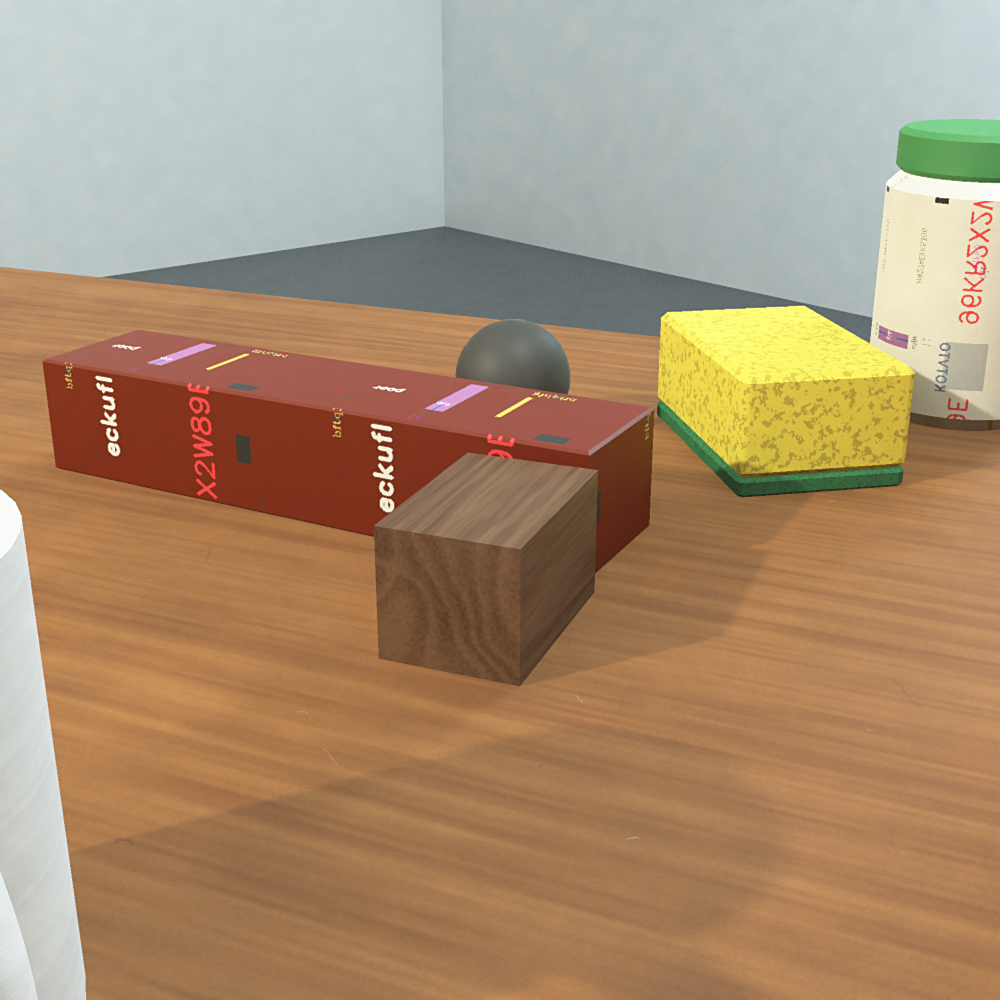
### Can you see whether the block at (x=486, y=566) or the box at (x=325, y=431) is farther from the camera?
box

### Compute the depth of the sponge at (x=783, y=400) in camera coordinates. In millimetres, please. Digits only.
407

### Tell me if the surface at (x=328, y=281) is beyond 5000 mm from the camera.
No

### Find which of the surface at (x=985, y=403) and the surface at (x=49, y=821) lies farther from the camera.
surface at (x=985, y=403)

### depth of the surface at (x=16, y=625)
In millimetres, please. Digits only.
182

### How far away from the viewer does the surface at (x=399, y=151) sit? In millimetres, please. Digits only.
4184

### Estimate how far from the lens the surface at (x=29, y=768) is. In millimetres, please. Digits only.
187

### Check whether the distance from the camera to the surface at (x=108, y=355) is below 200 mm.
No

